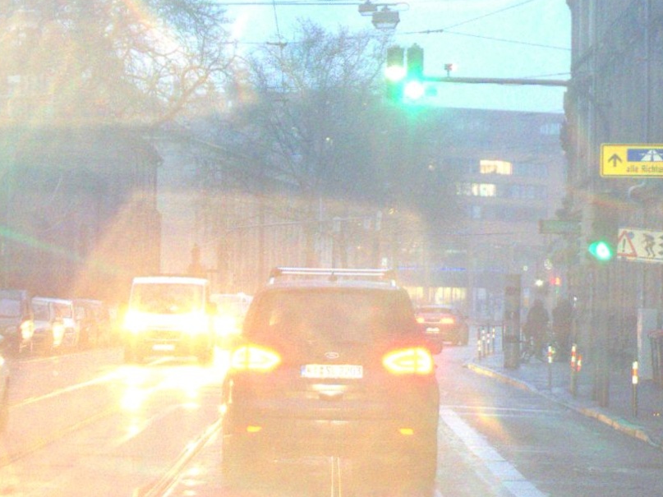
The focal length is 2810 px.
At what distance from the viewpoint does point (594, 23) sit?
45.1 metres

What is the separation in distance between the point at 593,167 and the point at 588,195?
18.0 inches

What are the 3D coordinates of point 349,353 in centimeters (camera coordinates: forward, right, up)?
(2306, 15, -86)

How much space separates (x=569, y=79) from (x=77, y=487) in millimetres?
24171

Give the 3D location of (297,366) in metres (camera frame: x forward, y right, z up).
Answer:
(22.99, -0.28, -0.96)

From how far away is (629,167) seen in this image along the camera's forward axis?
148 ft

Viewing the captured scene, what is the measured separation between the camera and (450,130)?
149ft

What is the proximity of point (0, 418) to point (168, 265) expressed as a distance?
6564mm

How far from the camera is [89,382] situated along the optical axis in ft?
95.3

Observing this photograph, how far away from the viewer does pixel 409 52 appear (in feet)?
149

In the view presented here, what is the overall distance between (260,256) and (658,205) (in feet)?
93.7

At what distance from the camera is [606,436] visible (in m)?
45.1

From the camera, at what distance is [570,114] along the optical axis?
45259mm

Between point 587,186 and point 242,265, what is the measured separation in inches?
902

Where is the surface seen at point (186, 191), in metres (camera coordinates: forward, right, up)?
(22.92, -1.18, 0.46)

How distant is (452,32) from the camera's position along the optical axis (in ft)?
147

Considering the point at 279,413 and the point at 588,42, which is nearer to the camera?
the point at 279,413

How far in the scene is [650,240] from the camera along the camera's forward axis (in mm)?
50773

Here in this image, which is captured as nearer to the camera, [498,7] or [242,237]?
[242,237]

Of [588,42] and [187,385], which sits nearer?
[187,385]

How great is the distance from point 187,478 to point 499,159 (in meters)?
23.1
